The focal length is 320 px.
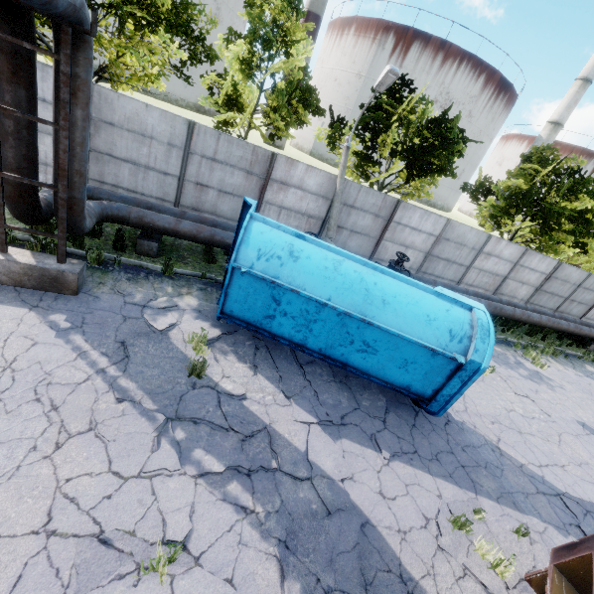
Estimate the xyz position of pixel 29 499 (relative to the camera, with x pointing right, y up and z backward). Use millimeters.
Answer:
(-3159, -2387, -3689)

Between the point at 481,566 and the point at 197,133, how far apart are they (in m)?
12.8

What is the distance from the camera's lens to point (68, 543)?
348cm

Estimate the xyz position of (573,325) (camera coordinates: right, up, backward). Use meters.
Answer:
(14.62, -1.52, -16.84)

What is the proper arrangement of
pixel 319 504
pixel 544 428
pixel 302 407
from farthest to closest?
1. pixel 544 428
2. pixel 302 407
3. pixel 319 504

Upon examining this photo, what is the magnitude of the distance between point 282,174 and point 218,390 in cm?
887

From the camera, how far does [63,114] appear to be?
5.48 metres

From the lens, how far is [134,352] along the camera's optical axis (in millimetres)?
6062

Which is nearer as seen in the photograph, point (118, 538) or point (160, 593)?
point (160, 593)

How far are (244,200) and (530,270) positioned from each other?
1783 centimetres

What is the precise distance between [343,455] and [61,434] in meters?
4.53

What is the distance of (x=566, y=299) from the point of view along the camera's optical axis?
20.1 metres

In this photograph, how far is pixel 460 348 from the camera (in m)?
6.49

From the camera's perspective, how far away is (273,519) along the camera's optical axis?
4.46 meters

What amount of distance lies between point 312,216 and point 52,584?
1231 cm

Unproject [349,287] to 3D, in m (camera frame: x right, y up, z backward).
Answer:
(1.07, 0.19, -6.57)

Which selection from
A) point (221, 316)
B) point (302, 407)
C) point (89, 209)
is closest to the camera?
point (302, 407)

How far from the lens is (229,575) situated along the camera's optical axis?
3.75 metres

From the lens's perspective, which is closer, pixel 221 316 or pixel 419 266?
pixel 221 316

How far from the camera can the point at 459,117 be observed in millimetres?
15391

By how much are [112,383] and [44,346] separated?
4.85ft

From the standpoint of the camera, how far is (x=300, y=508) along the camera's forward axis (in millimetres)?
4734

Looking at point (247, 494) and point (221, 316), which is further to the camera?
point (221, 316)
